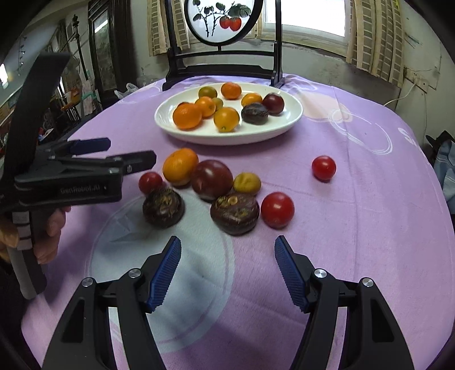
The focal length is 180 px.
[request] Can you see whether the brown wrinkled fruit at (234, 212) or the white plate at (245, 133) is farther from the camera?
[reply] the white plate
[request] Tell me if the brown wrinkled fruit at (234, 212) would slide into a 0.85 inches opening without touching the sides. Answer yes or no.
[reply] no
